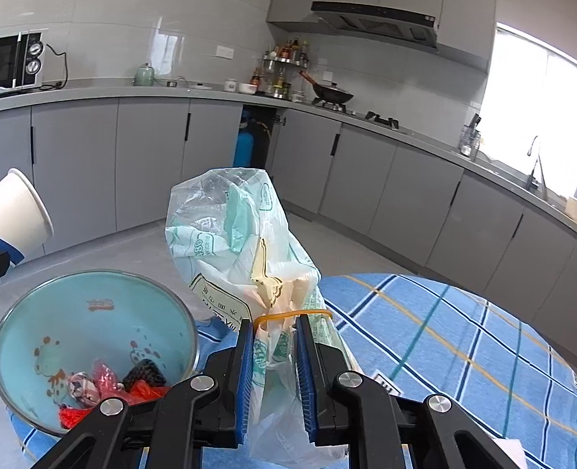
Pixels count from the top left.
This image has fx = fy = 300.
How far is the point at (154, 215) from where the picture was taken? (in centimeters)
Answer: 150.0cm
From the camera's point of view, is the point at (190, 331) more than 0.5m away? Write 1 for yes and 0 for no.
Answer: 0
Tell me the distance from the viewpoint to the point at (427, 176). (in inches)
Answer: 63.9in
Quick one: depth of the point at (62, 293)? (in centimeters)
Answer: 28.7cm
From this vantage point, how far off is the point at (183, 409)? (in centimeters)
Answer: 6.1cm
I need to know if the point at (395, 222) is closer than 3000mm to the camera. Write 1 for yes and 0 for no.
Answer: 1
